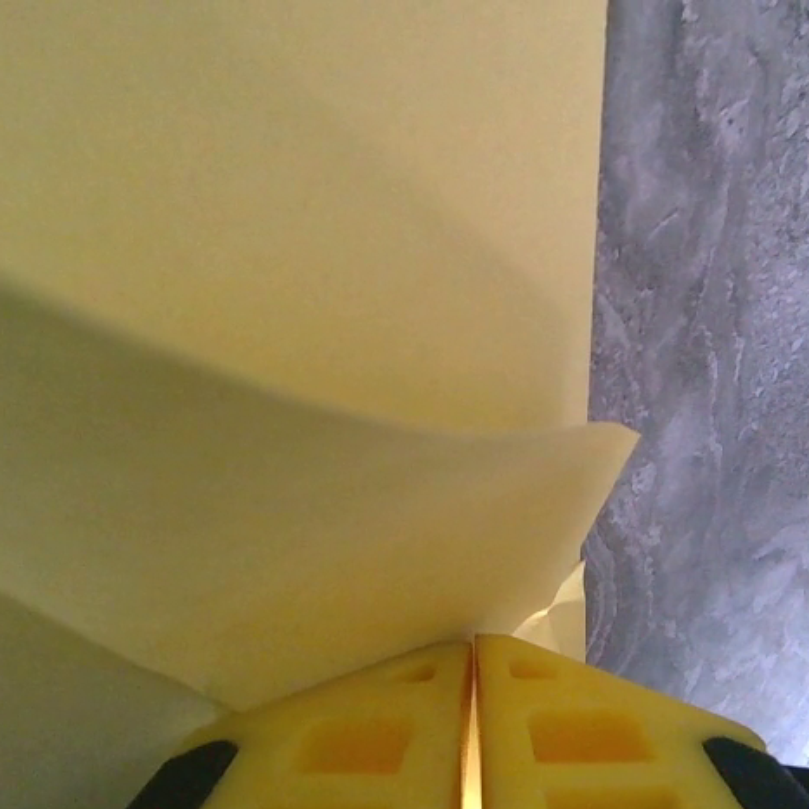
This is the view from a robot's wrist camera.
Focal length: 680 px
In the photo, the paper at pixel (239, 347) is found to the left of the gripper.
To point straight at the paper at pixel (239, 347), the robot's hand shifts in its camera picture up.
